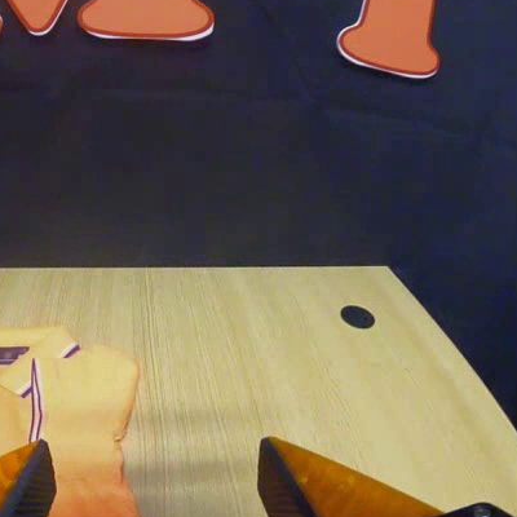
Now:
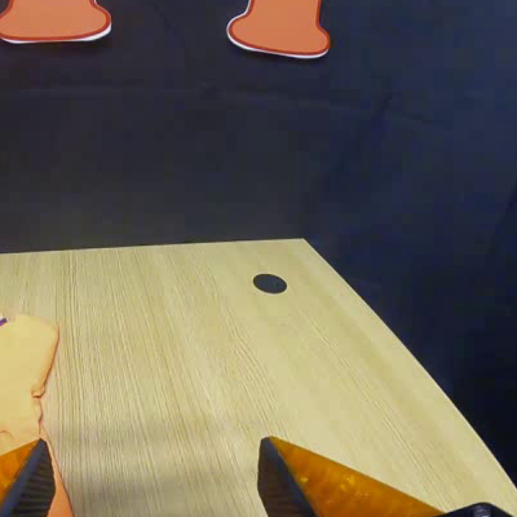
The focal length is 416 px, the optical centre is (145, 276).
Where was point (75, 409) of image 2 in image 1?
[158, 457]
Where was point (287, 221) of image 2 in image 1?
[375, 249]
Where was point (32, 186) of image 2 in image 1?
[113, 198]
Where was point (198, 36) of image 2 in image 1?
[306, 45]
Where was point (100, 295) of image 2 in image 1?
[181, 322]
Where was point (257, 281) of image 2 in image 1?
[345, 314]
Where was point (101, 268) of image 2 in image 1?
[181, 290]
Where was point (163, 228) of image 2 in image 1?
[249, 249]
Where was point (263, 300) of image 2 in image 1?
[351, 336]
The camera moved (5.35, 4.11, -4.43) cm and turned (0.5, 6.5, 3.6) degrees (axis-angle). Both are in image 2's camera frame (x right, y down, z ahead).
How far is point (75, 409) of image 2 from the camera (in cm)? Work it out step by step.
Same point in image 1: (158, 457)
Lens distortion: too large to triangulate
Estimated depth ≈ 39.1 cm
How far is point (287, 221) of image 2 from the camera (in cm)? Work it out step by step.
Same point in image 1: (375, 249)
Lens distortion: too large to triangulate
Estimated depth ≈ 68.8 cm
